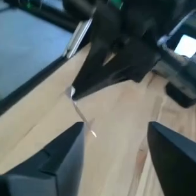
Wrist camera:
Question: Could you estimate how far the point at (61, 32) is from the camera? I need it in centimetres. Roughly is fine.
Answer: 57 centimetres

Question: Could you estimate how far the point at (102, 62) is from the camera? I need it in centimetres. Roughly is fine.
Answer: 19 centimetres

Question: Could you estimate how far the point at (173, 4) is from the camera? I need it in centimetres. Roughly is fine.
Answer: 17 centimetres

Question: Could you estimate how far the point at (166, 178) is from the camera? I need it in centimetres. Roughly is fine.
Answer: 8 centimetres

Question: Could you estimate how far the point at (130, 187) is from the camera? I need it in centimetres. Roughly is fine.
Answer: 29 centimetres

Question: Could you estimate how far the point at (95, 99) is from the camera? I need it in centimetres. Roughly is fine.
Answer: 40 centimetres

